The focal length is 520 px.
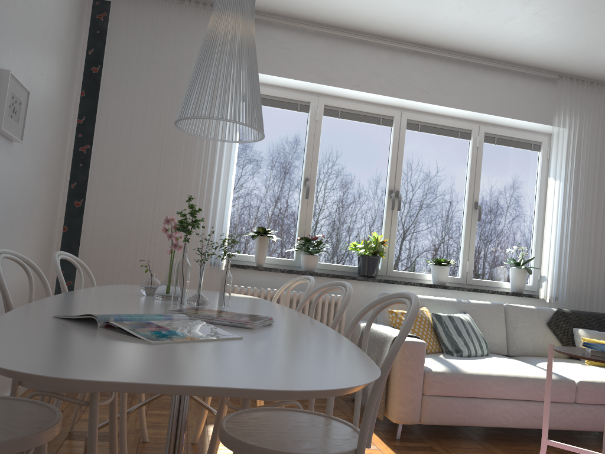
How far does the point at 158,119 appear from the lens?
12.8 ft

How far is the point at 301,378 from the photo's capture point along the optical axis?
0.89 metres

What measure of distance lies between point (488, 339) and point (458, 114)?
1.97 metres

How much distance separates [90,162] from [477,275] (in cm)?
338

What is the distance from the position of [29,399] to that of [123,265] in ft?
7.88

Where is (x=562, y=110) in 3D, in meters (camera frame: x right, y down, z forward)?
(2.28, -1.10, 4.60)

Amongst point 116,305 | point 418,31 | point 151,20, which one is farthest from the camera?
point 418,31

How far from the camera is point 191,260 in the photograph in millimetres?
3887

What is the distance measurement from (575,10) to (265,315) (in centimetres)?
321

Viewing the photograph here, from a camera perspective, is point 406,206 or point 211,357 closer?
point 211,357

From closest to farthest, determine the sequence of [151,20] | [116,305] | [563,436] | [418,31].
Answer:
[116,305] < [563,436] < [151,20] < [418,31]

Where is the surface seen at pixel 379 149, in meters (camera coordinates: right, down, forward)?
(0.68, -0.76, 4.59)

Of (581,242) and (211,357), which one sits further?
(581,242)

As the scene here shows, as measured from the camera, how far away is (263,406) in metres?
1.86

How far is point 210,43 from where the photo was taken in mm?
1643

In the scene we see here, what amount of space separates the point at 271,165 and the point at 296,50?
3.09 feet

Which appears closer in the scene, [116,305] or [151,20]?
[116,305]

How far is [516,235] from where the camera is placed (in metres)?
4.85

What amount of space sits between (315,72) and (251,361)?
3.60 metres

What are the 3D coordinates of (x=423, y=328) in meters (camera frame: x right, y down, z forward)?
(0.84, 0.64, 3.64)

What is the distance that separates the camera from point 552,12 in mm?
3650

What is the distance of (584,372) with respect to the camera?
3.53 m

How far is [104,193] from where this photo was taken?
379 centimetres
